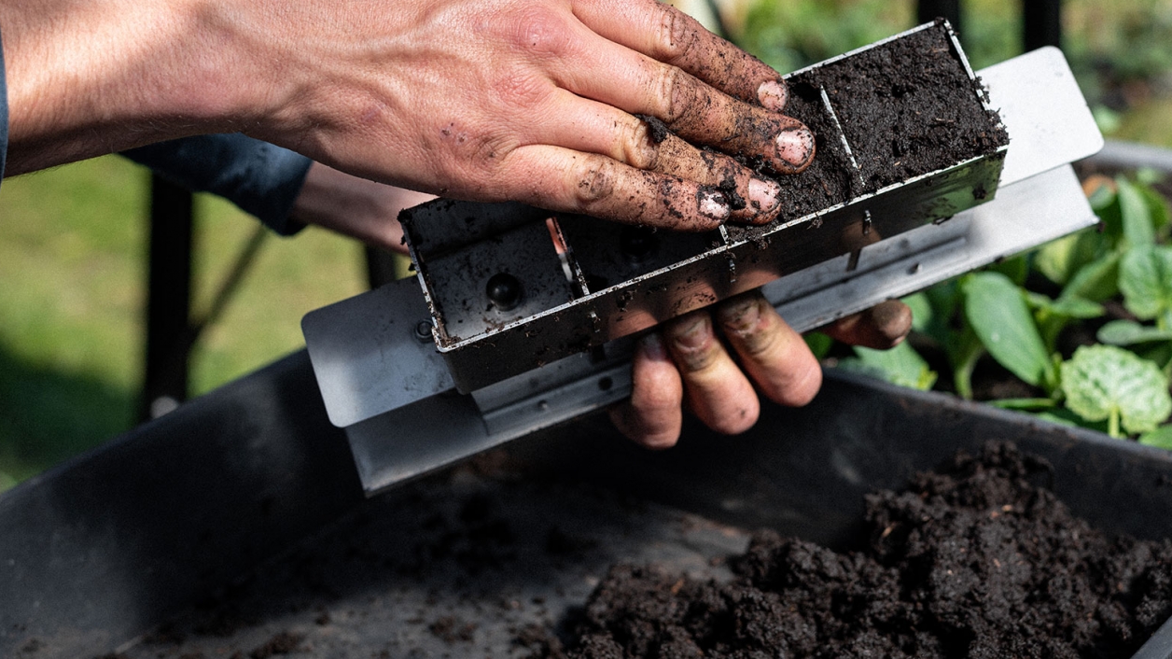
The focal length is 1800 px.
Operator: Determine the length of the metal soil block mold at pixel (x=822, y=290). Reply in plain English.
Robot: 27.7 cm.
